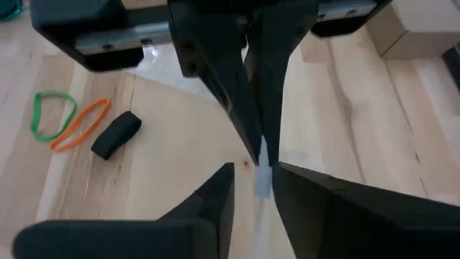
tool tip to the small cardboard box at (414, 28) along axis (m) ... 0.24
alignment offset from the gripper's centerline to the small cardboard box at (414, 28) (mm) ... right 235 / up 76
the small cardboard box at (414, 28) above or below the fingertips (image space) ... above
